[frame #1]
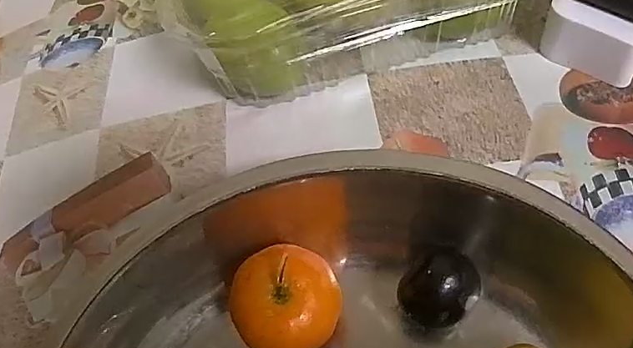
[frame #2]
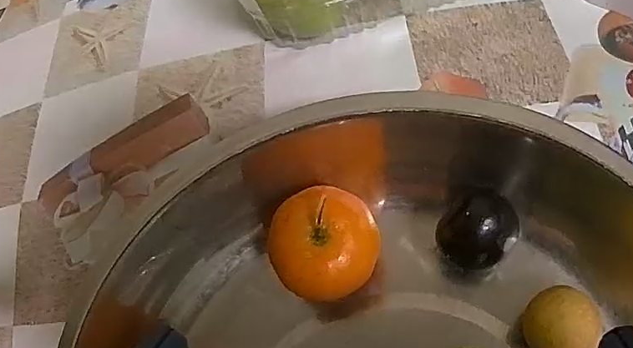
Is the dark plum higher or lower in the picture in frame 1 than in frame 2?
lower
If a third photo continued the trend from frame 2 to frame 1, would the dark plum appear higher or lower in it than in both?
lower
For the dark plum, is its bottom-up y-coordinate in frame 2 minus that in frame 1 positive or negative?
positive
